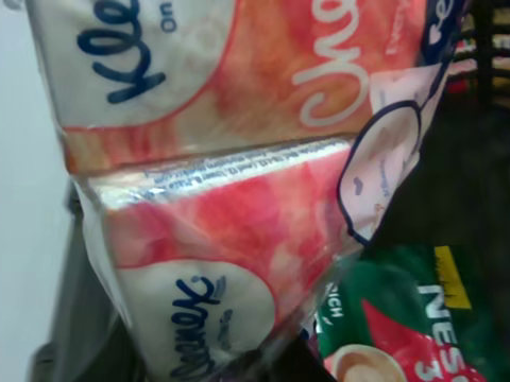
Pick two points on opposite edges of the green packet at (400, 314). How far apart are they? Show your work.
Real size ≈ 13.4 cm
Endpoints: (318, 314), (490, 314)
Size in pixels = 490 - 318 = 172 px
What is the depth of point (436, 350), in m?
0.24
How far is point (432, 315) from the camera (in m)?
0.25
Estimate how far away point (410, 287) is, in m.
0.26
